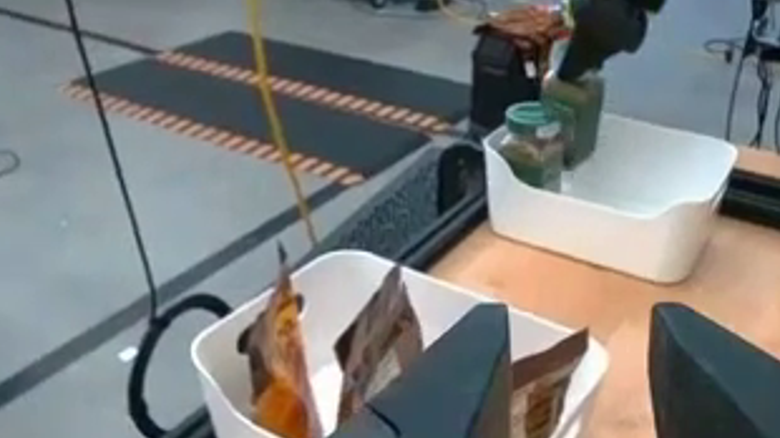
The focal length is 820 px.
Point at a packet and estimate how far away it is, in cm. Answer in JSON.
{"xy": [378, 343], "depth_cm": 38.5}
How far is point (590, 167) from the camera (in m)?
0.789
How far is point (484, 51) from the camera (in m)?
2.838
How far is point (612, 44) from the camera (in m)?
0.582
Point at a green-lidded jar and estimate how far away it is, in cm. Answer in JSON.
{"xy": [529, 147], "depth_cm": 66.7}
